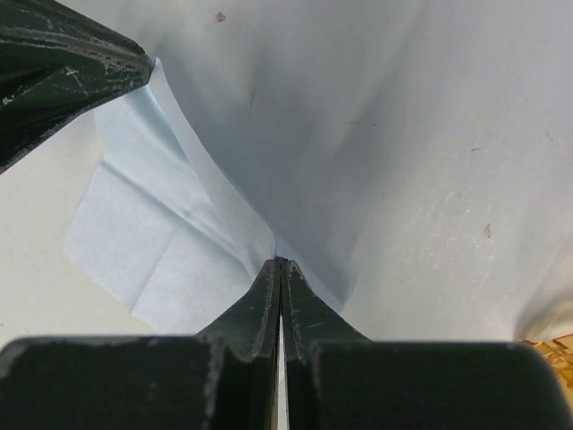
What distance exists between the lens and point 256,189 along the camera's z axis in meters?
0.179

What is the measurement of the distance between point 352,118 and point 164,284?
122 millimetres

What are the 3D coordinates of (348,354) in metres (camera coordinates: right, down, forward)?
(0.005, 0.012, 0.033)

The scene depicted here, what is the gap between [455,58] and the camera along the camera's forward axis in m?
0.151

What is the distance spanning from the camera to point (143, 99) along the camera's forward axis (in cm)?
17.7

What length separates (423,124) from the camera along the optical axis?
6.20 inches

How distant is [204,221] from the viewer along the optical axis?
18.6 cm

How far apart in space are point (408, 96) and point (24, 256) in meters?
0.218

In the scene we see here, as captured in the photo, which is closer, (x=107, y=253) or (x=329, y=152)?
(x=329, y=152)

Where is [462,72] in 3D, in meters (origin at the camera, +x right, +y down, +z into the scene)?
(0.067, -0.055, 0.151)

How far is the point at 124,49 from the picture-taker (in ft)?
0.433

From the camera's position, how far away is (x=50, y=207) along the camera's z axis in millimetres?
209

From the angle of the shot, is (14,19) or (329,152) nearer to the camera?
(14,19)

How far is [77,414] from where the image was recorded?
1.20 inches

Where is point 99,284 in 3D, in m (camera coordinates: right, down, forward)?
(-0.101, 0.037, 0.210)

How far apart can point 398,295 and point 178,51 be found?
14.6 centimetres

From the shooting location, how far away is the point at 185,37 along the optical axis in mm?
175

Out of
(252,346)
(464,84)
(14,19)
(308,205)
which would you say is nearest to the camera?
(252,346)

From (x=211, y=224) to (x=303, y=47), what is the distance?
0.286ft

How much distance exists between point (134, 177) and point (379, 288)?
0.127 metres

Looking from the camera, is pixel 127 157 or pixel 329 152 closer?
pixel 329 152

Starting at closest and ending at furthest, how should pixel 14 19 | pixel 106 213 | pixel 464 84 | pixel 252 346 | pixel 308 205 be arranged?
pixel 252 346, pixel 14 19, pixel 464 84, pixel 308 205, pixel 106 213

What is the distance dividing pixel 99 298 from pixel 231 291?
0.257 ft
